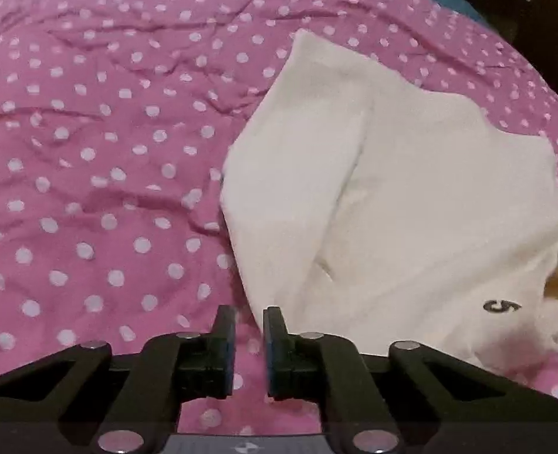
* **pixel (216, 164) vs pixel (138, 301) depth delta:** 2.7 in
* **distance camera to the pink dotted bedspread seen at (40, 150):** 9.4 in
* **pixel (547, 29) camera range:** 86.9 in
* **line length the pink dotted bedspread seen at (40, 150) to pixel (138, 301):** 4.4 in
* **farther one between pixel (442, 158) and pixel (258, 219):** pixel (442, 158)
